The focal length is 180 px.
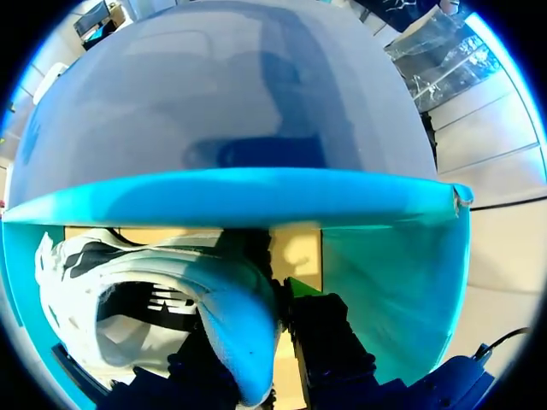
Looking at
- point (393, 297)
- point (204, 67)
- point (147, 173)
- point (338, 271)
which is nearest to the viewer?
point (393, 297)

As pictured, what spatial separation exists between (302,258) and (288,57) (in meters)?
0.269

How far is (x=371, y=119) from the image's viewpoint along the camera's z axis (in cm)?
19.6

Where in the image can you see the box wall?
(240, 196)

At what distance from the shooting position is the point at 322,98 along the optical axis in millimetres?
190

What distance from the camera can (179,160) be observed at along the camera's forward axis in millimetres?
164

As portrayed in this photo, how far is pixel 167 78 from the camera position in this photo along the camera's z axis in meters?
0.172

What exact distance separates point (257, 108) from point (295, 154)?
68mm

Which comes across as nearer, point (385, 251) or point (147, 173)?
point (385, 251)

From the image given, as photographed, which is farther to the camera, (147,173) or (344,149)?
(344,149)

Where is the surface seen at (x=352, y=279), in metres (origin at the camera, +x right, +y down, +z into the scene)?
(0.055, 0.048, 0.108)

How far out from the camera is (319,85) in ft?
0.630

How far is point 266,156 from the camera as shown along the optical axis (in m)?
0.173

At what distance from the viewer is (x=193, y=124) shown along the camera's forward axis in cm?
16.9

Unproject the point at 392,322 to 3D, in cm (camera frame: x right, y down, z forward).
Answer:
(6.1, 5.7, 6.2)

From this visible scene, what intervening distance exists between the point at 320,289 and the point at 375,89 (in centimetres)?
30.0

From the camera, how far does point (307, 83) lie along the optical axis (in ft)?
0.624

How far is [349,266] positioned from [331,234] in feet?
0.124
